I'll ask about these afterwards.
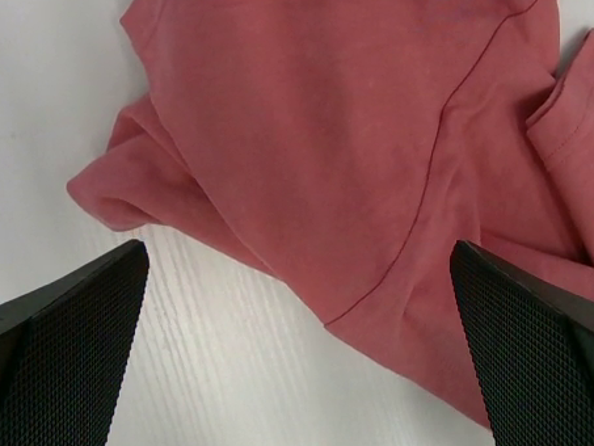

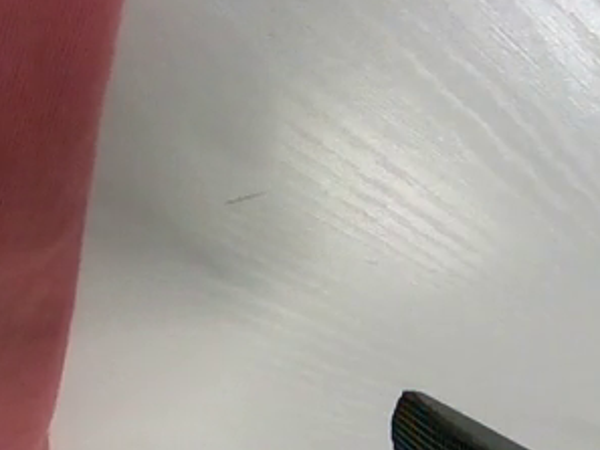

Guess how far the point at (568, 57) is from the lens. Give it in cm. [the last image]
15.8 cm

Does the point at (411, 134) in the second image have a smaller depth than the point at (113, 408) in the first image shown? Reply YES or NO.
NO

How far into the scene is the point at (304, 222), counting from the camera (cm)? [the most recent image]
16.6 cm

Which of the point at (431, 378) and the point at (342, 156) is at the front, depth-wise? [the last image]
the point at (342, 156)

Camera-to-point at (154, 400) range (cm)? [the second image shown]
19.4 cm

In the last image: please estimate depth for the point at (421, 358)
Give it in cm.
22.1 cm

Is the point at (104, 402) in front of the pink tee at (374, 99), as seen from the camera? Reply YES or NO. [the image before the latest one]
YES

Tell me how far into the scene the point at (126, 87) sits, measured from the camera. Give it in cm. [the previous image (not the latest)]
25.4 cm

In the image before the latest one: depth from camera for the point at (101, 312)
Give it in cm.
12.1 cm

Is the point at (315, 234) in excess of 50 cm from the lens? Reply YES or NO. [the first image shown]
NO

